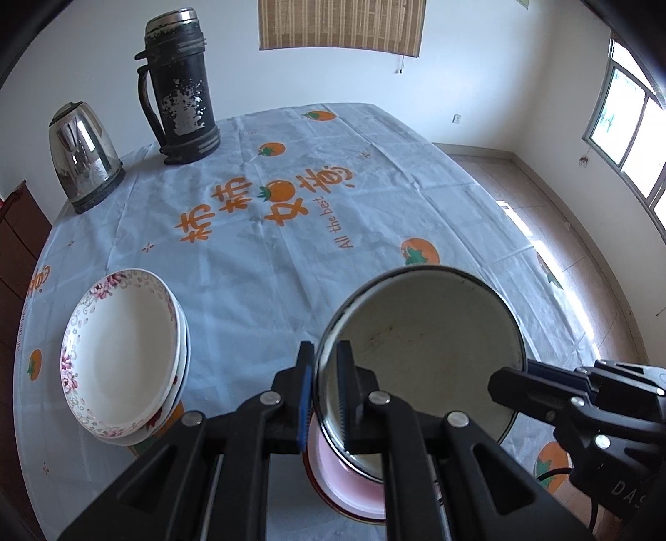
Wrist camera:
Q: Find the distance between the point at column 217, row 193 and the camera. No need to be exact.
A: Approximately 14 inches.
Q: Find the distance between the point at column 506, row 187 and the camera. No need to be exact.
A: Approximately 79 inches.
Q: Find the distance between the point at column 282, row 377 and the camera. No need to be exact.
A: Approximately 4 inches.
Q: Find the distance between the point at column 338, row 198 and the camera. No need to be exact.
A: Approximately 14 inches.
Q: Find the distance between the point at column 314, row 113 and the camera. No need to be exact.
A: Approximately 22 inches.
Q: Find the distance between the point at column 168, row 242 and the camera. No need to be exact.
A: Approximately 12 inches.
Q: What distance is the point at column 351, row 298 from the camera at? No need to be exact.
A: The camera is 5 inches from the point at column 351, row 298.
